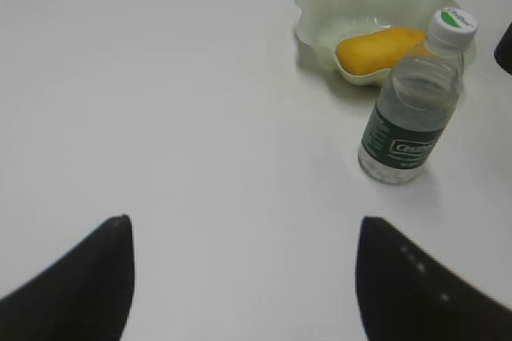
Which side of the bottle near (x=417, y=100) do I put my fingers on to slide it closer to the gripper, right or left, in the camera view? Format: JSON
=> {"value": "right"}
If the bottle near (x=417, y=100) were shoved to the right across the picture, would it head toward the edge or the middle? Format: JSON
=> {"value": "the edge"}
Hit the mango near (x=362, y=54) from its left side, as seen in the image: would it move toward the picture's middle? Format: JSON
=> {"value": "no"}
